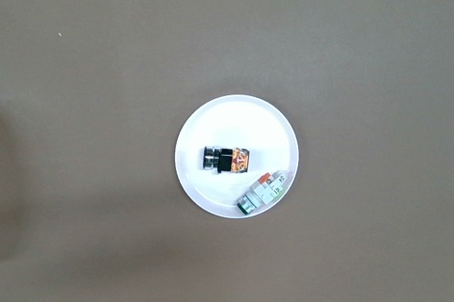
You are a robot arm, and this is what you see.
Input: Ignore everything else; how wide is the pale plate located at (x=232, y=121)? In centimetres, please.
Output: 18.5 centimetres.
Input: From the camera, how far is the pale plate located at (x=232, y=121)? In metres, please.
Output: 0.561 metres.
